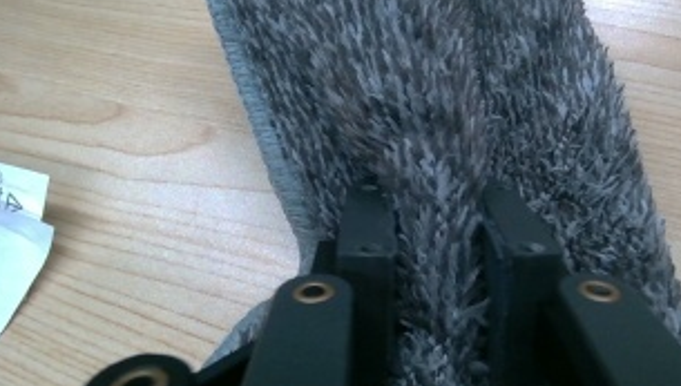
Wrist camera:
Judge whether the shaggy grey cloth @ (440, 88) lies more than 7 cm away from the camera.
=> Yes.
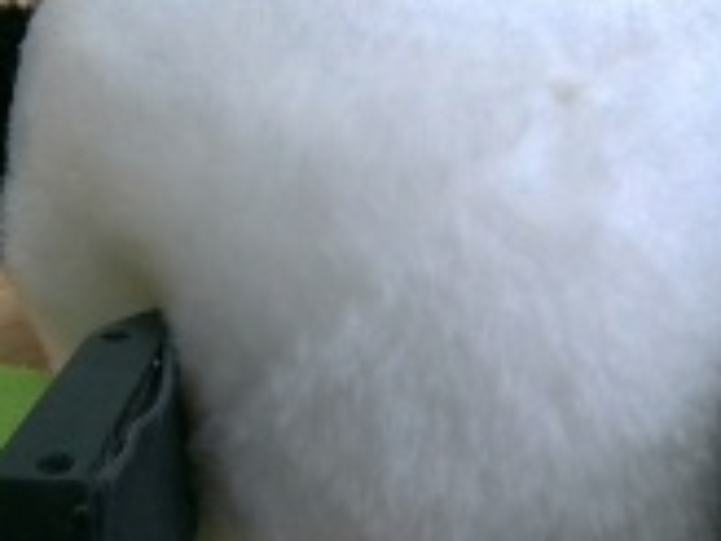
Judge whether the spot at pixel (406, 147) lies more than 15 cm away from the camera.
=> No.
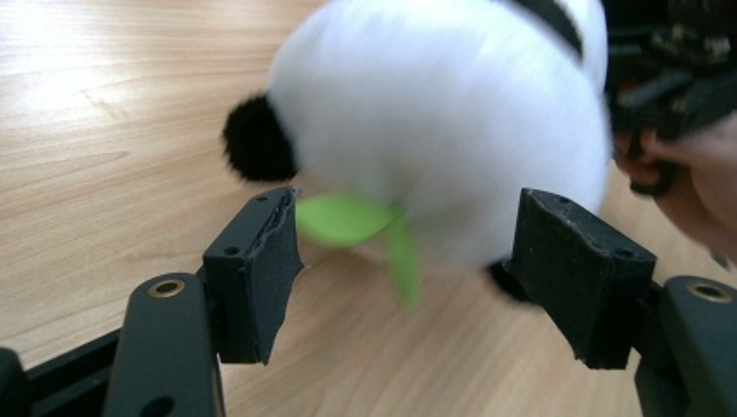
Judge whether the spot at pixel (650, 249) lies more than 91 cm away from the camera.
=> No.
